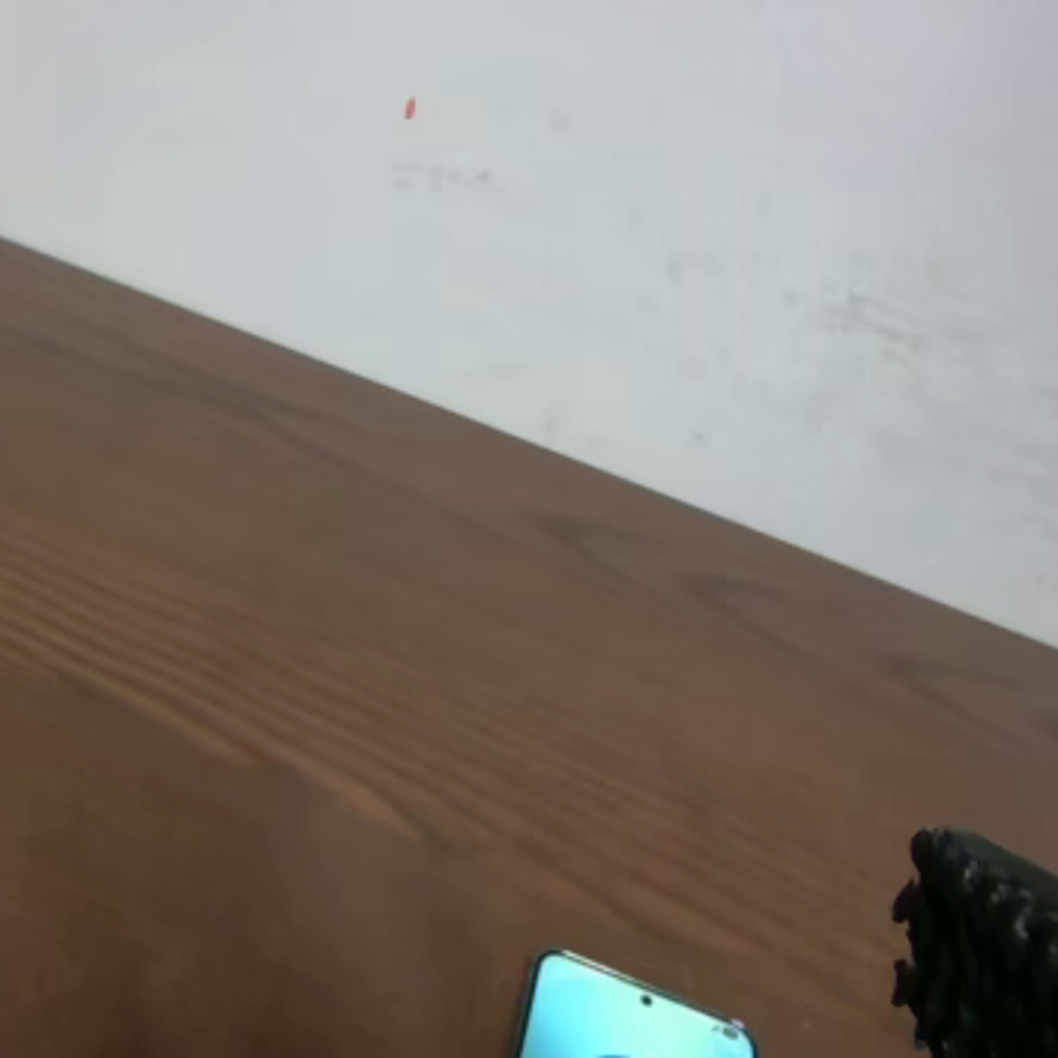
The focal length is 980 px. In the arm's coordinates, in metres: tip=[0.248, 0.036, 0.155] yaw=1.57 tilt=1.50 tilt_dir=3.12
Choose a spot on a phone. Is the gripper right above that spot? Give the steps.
Phone: at (602, 1026)
Going straight down, the gripper lands: below the picture
Offset right in the picture ≈ 0.096 m
Offset up in the picture ≈ 0.100 m
Picture right, in the arm's axes = (cos(yaw), sin(yaw)) = (cos(1.57), sin(1.57)) = (0.001, 1.000)
Picture up, in the arm's axes = (-sin(yaw), cos(yaw)) = (-1.000, 0.001)
Move = offset right × picture right + offset up × picture up = 0.096 × (0.001, 1.000) + 0.100 × (-1.000, 0.001) = (-0.100, 0.096) m
New position = tip + move = (0.248, 0.036) + (-0.100, 0.096) = (0.148, 0.132) m
Distance to move = √((-0.100)² + 0.096²) = 0.139 m
Lined up (within 0.02 m)? 0.139 ≥ 0.02, so no
